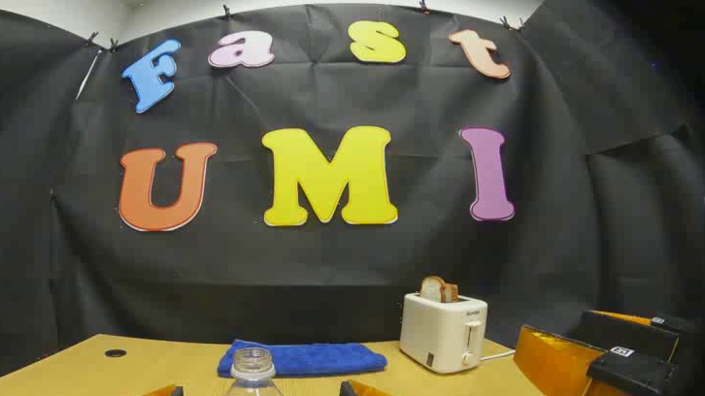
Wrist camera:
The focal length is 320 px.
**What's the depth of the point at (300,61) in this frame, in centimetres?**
~87.7 centimetres.

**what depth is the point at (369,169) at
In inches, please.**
~31.4 inches.

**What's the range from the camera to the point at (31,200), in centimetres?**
~54.4 centimetres.

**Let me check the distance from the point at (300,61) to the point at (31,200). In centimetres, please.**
~94.7 centimetres.

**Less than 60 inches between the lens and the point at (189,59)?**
Yes.

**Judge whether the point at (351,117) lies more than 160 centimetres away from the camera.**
No.

